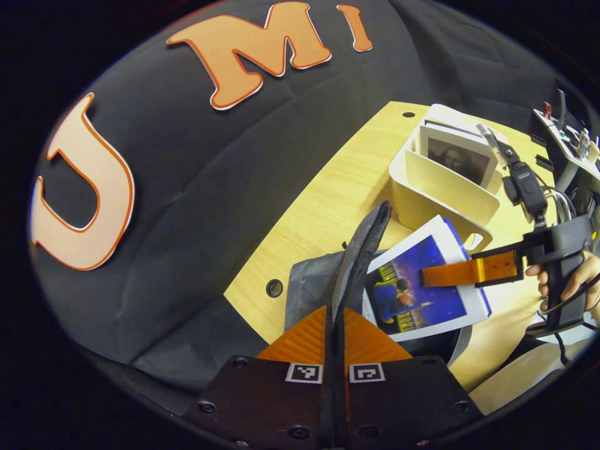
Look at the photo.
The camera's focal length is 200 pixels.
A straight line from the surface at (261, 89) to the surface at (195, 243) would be 39.8 centimeters long.
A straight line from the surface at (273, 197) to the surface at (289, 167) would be 10.2 centimeters long.
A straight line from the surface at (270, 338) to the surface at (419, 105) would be 119.2 centimeters long.
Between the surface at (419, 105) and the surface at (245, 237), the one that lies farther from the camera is the surface at (419, 105).
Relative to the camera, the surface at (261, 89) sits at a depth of 30.9 centimeters.
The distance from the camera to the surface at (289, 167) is 53.1 centimeters.
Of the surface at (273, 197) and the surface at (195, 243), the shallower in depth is the surface at (195, 243).
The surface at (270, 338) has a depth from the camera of 45.5 centimeters.
